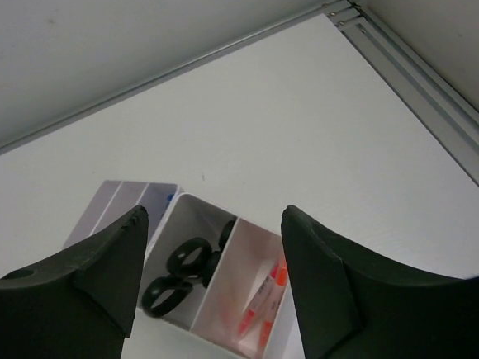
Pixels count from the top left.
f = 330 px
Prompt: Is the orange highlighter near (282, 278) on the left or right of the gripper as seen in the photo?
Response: right

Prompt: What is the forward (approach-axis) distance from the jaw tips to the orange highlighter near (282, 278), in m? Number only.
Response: 0.017

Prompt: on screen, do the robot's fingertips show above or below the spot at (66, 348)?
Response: above

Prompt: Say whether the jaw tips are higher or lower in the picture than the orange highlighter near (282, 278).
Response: higher

